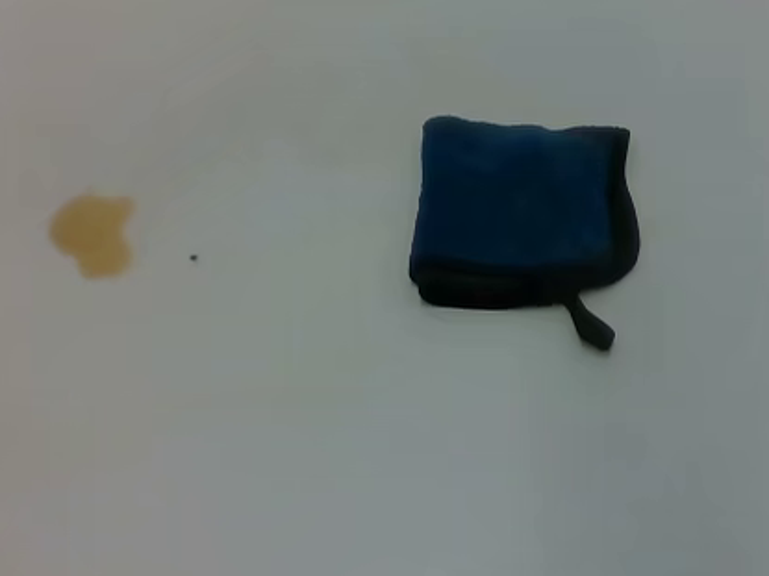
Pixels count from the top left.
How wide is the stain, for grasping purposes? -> 0.041 m.
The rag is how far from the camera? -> 0.586 m.
